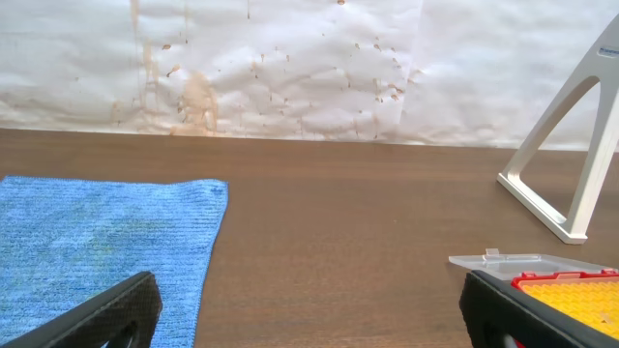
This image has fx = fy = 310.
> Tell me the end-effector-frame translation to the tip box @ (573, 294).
right by 0.216 meters / down by 0.129 meters / forward by 0.130 meters
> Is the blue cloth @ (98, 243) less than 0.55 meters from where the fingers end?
yes
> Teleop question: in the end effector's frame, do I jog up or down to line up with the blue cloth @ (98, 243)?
down
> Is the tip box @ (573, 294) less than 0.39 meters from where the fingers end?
yes
